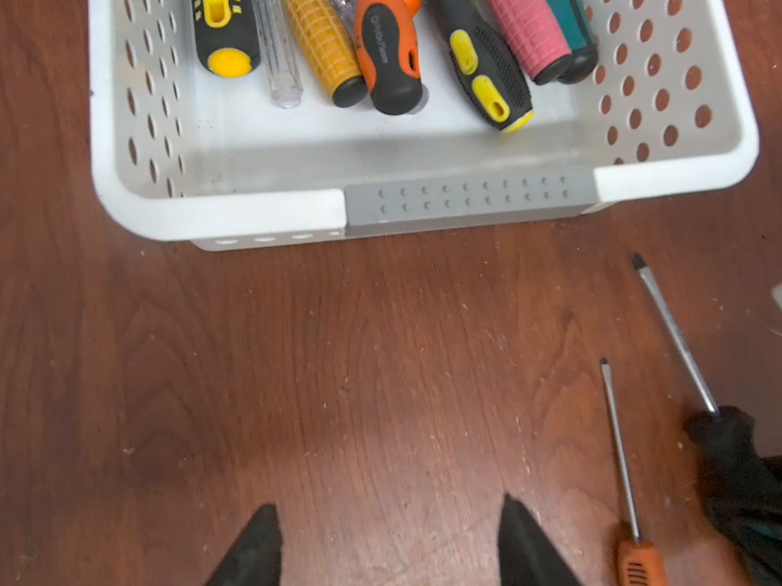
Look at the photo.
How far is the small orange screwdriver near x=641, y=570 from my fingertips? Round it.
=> 17 cm.
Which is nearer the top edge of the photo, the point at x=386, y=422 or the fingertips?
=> The point at x=386, y=422.
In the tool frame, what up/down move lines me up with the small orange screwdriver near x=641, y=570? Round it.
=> Down by 11 cm.
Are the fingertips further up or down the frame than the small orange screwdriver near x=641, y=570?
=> Up.
